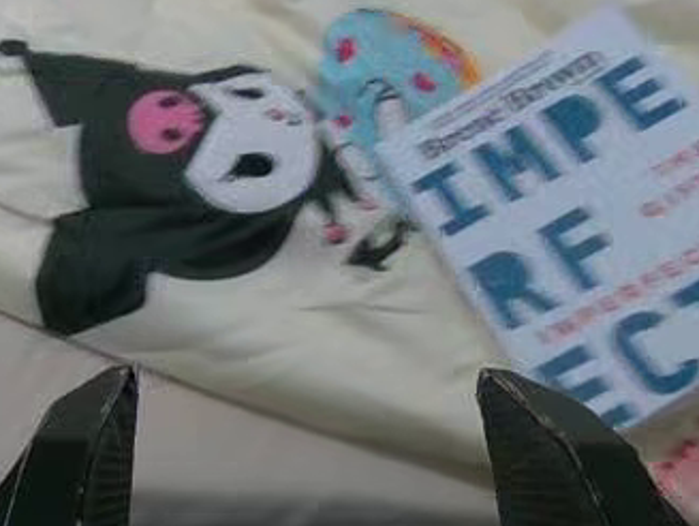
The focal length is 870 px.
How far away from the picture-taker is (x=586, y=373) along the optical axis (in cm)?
38.2

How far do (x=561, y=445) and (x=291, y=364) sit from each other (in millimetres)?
319

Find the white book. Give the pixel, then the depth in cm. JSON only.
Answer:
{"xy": [631, 217], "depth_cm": 41.2}

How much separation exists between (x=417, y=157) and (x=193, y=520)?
0.21 meters

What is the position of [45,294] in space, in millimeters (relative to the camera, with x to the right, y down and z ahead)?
(-154, 16, 433)

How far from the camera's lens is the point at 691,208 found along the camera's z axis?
0.41 m

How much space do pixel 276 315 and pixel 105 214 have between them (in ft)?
0.34

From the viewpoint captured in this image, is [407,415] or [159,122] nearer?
[407,415]

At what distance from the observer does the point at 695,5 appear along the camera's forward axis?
1.641 ft

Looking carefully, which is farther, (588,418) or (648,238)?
(648,238)

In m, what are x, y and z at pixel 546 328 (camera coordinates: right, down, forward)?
(0.085, 0.029, 0.397)

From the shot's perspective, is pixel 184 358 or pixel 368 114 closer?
pixel 184 358

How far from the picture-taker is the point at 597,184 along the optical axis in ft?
1.40

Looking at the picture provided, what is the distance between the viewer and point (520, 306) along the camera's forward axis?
0.41m

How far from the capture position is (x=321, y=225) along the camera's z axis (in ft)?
1.40

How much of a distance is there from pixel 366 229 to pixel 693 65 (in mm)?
190

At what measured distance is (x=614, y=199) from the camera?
41.9cm

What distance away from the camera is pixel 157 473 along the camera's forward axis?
0.41 metres
